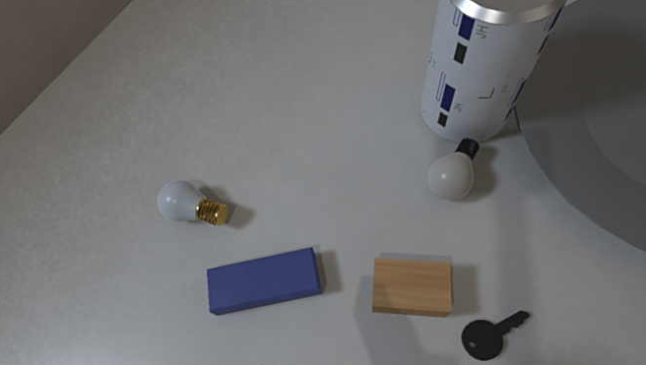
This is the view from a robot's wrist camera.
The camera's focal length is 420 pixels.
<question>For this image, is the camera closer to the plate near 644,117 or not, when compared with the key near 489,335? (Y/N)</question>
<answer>N.</answer>
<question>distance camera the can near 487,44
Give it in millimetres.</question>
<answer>231 millimetres.</answer>
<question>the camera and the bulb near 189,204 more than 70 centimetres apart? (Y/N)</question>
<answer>N.</answer>
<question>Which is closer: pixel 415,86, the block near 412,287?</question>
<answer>The block near 412,287.</answer>
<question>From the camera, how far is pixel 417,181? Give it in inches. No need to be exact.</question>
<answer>12 inches.</answer>
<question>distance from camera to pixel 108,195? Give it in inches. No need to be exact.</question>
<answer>13 inches.</answer>
